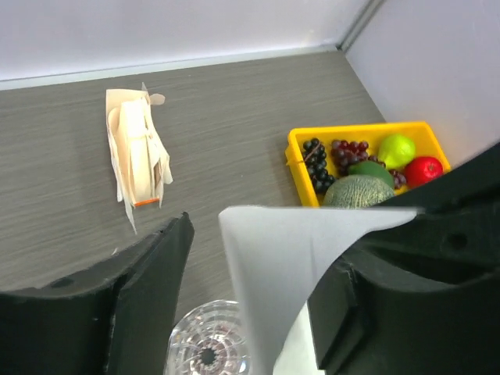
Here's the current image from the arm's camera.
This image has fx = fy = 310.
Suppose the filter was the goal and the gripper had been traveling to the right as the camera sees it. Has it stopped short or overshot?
overshot
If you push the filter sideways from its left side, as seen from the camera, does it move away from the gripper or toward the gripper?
toward the gripper
